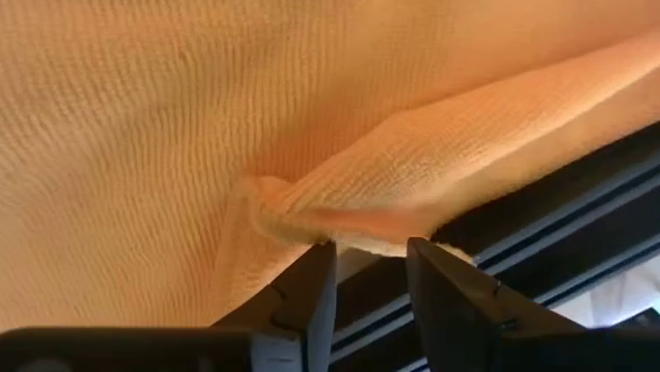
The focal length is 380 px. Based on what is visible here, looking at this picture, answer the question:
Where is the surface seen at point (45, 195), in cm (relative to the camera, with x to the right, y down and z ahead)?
(-7.5, 0.3, 10.0)

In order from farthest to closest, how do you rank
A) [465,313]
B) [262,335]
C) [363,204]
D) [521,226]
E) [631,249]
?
[631,249]
[521,226]
[363,204]
[465,313]
[262,335]

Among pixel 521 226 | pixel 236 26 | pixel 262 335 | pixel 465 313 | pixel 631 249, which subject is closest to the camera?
pixel 262 335

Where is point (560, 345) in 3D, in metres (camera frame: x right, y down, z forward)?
(0.027, 0.019, 0.043)

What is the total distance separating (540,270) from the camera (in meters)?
0.168

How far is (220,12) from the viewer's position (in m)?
0.085

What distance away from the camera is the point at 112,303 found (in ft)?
0.423

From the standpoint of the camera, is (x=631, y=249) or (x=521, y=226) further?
(x=631, y=249)

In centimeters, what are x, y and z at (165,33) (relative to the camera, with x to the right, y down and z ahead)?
(-3.7, -3.4, 8.4)

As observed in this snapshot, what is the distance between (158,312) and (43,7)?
0.100 metres

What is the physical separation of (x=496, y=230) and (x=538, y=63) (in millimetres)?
59

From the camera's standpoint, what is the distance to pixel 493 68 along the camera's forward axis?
0.112m

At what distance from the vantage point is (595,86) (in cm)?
11.5

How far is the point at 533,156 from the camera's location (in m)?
0.131

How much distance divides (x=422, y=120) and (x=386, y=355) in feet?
0.396

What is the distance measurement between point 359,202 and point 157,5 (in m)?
0.071

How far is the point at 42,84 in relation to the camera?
0.274 feet

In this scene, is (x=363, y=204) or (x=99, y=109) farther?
(x=363, y=204)

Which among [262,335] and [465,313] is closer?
[262,335]

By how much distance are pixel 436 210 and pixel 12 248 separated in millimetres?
130

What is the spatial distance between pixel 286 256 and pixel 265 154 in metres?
0.033

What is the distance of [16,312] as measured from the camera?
12.1cm

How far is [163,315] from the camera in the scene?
0.445 ft
